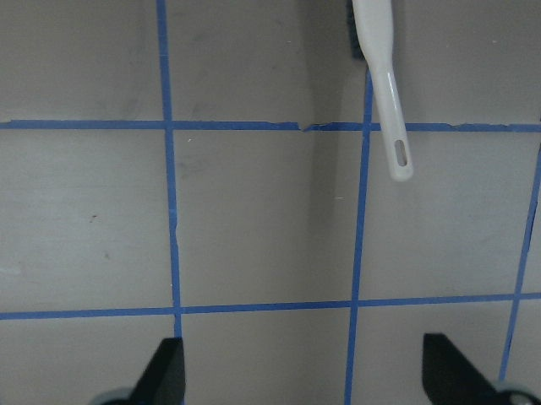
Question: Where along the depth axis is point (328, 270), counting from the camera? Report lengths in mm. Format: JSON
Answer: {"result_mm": 524}

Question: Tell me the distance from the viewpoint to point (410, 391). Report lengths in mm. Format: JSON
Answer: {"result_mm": 589}

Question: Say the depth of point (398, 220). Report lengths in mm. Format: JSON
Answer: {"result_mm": 517}

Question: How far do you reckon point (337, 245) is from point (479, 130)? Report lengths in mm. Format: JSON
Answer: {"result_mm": 234}

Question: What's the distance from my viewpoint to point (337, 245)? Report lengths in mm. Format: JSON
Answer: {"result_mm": 517}

